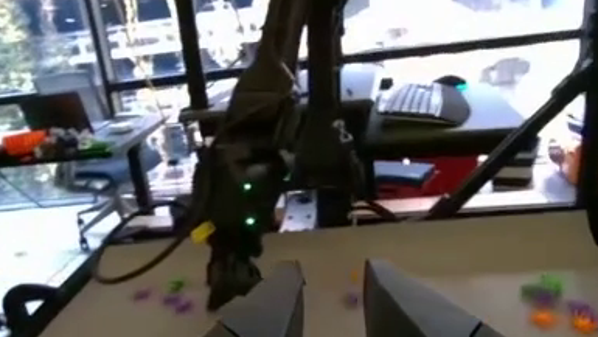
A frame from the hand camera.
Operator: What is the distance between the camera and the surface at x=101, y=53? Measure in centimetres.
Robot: 341.0 centimetres
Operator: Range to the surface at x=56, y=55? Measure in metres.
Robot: 3.389 metres
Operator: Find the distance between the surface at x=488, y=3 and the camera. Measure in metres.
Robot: 3.167 metres
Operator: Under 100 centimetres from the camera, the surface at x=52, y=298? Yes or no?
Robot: Yes
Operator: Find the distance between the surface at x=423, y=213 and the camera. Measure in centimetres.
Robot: 76.6 centimetres
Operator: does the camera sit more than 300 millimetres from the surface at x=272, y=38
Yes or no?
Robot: Yes
